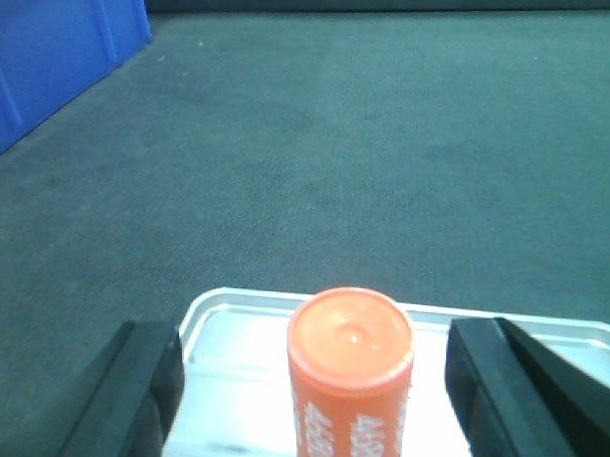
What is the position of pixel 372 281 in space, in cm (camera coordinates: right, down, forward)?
(4.1, 3.2, 30.1)

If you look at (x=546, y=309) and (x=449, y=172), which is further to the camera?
(x=449, y=172)

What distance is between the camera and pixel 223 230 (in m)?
0.348

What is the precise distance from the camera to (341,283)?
0.987 ft

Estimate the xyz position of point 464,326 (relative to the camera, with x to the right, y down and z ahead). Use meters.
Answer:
(0.032, 0.020, 0.100)

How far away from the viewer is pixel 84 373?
91 millimetres

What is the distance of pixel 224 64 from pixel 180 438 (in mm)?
504

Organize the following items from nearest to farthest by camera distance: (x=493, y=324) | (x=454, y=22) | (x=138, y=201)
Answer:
(x=493, y=324) < (x=138, y=201) < (x=454, y=22)

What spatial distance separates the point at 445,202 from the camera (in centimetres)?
36.1

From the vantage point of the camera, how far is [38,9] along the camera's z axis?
483 mm

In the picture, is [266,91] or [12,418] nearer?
[12,418]

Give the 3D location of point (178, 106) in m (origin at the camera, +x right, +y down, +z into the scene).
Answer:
(-0.133, -0.129, 0.526)

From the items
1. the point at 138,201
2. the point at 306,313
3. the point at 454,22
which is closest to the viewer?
the point at 306,313

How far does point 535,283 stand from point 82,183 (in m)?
0.342

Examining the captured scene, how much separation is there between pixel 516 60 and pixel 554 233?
0.333m

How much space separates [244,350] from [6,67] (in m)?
0.370

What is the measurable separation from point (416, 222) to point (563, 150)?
0.164 meters

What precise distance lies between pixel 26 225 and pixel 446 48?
0.516 metres

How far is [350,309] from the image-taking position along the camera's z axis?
17.2 centimetres

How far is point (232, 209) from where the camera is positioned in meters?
0.367

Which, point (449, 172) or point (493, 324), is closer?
point (493, 324)

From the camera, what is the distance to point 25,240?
13.72 inches

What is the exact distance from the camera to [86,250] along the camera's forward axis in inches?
13.23
